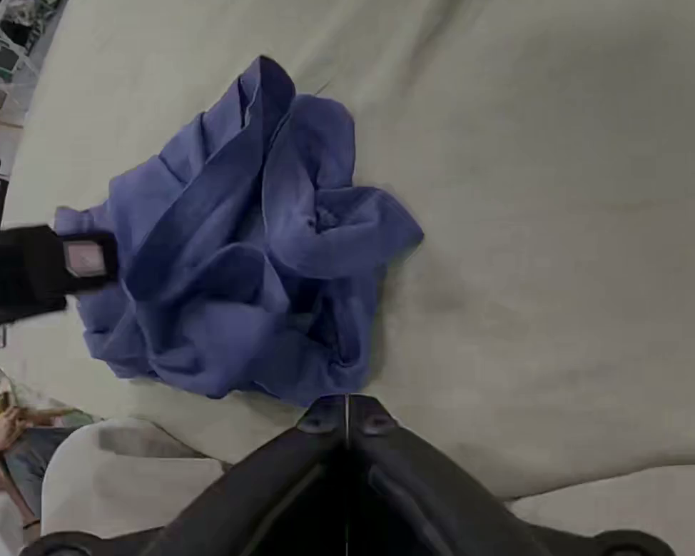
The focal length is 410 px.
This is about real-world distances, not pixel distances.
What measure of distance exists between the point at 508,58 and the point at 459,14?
0.042m

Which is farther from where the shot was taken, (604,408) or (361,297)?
(361,297)

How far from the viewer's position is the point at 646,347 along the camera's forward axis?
0.132 metres

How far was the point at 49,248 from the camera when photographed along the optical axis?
16.9 cm

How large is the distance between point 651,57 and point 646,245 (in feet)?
0.274

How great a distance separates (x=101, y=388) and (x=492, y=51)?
437 millimetres

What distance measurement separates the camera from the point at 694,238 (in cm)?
12.2

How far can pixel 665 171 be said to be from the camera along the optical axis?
127mm

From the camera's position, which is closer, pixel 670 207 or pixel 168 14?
pixel 670 207

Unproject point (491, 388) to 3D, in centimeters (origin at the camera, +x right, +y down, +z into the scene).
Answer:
(6.1, 4.9, 16.5)

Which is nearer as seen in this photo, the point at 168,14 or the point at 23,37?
the point at 168,14

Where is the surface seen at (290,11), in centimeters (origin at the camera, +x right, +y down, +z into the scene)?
(-4.3, -19.7, 25.5)

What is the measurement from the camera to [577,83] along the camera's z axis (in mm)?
145

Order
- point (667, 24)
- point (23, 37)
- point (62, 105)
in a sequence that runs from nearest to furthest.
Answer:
1. point (667, 24)
2. point (62, 105)
3. point (23, 37)

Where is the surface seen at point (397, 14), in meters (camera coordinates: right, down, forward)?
(0.030, -0.149, 0.197)

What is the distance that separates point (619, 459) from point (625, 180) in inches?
4.46

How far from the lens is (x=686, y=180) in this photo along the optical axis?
123 millimetres

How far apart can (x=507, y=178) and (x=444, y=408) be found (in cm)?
10.6

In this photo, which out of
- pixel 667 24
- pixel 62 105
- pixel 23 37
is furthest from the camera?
pixel 23 37

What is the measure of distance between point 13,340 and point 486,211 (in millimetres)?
875

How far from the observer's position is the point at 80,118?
1.727ft

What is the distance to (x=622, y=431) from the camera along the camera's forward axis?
0.133 m

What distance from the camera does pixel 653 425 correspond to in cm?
12.6
